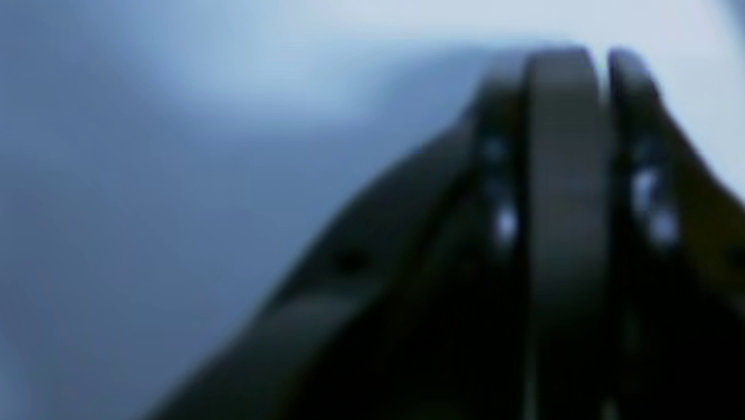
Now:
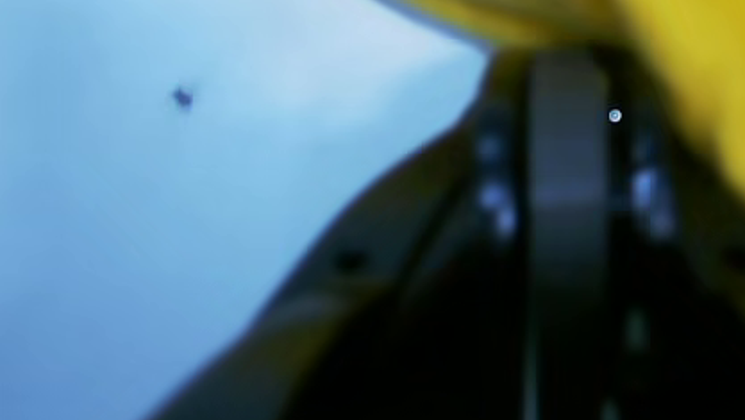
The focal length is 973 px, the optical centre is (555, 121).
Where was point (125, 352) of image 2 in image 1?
[288, 42]
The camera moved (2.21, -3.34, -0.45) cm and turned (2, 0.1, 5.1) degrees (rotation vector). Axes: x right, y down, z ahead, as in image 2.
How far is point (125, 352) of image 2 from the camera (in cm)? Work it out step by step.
In image 1: (288, 42)
Lens distortion: small
Without the rotation = (288, 42) rotated by (-2, -0.1, -5.1) degrees = (282, 100)
Shift in y = 100 - 352 = -252 px
Pixels from centre = 100 - 121 = -21 px
Depth = (focal length * move down - pixels from centre * move ahead) / shift = (973 * (-3.34) - (-21) * (-0.45)) / (-252) = (-3249.82 - 9.45) / (-252) = -3259.27 / (-252) = 12.9 cm
